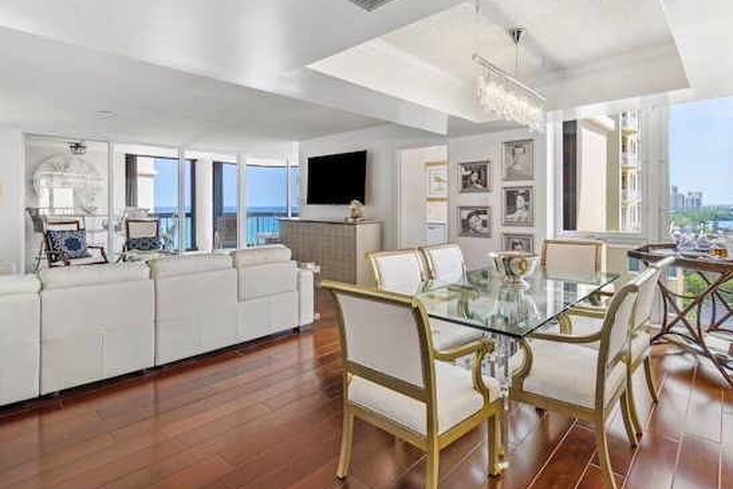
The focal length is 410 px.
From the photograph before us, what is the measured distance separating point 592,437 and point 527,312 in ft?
2.60

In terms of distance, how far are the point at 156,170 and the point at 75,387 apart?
6.00 metres

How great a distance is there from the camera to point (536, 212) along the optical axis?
449 cm

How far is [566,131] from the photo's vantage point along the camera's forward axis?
4.44m

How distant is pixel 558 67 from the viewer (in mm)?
3560

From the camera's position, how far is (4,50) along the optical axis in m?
3.12

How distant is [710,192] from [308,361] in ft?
12.8

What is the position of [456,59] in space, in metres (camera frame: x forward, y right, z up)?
(3.47, 0.79, 1.61)

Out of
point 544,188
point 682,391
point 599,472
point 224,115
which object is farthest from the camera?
point 224,115

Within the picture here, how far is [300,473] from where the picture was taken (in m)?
1.96

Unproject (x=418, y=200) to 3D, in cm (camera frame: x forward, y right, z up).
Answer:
(618, 81, 68)

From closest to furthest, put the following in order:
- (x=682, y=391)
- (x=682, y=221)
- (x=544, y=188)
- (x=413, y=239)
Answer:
(x=682, y=391) < (x=682, y=221) < (x=544, y=188) < (x=413, y=239)

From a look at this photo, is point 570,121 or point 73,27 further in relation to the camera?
point 570,121

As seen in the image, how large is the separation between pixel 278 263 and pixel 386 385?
7.96 feet

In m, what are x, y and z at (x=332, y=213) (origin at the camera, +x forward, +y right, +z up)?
(7.05, -0.56, 0.54)

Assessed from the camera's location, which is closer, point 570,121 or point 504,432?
point 504,432

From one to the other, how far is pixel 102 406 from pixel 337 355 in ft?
5.32

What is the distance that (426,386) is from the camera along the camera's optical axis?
152 centimetres

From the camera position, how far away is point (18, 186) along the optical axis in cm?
622

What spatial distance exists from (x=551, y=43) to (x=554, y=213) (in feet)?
6.57

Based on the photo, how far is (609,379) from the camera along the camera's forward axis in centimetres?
181

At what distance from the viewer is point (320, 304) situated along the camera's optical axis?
5.24 m

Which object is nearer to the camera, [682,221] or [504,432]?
[504,432]
